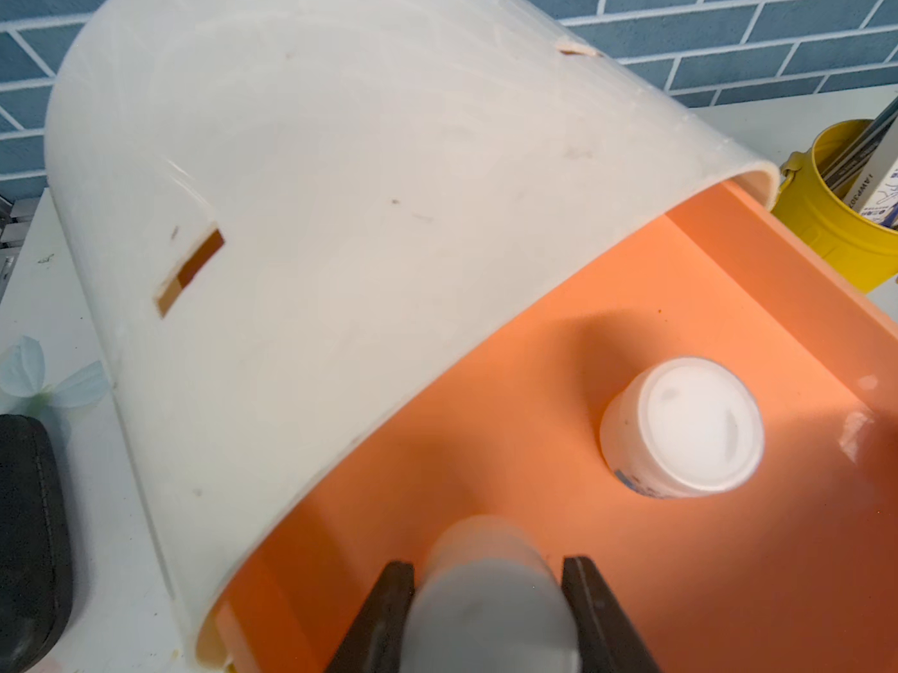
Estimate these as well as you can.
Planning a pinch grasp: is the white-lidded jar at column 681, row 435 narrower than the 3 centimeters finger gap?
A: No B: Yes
A
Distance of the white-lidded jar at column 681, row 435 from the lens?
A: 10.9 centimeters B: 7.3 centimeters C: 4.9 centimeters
A
